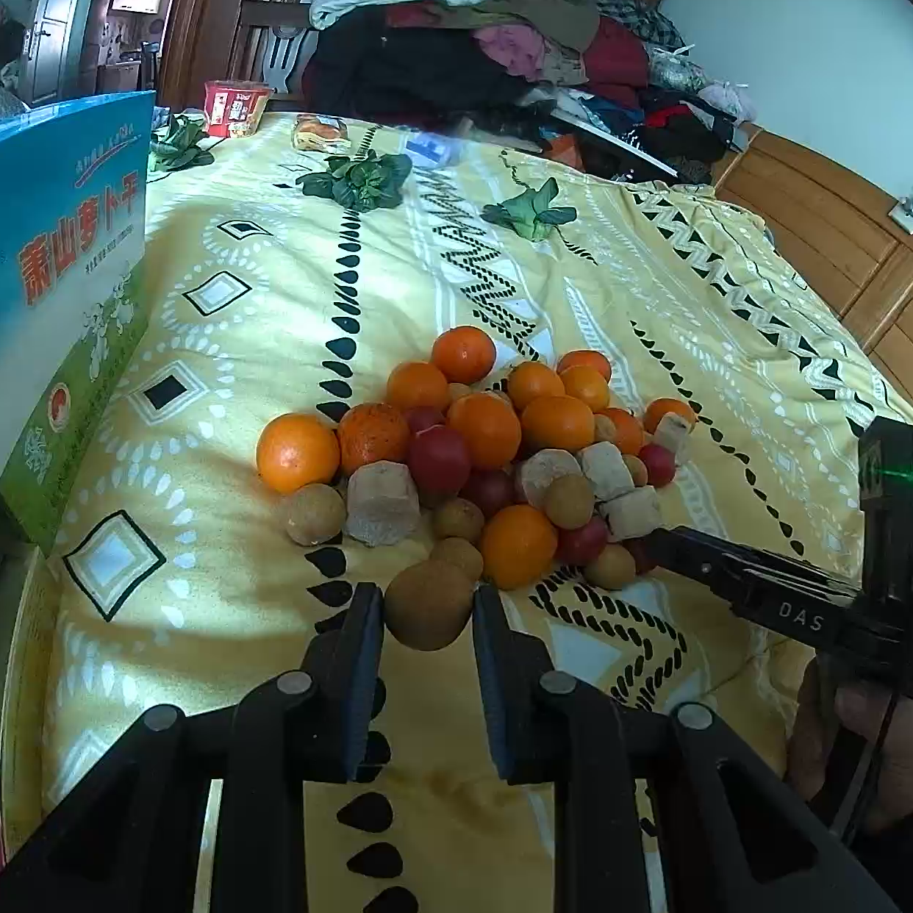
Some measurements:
Does hugging the right side of the frame give more or less clearance from the yellow patterned cloth at x=288, y=301 than hugging the left side?
More
If the yellow patterned cloth at x=288, y=301 were knocked straight sideways toward the closer of the photo's left and right edges, which edge would it head for, left or right?
Left
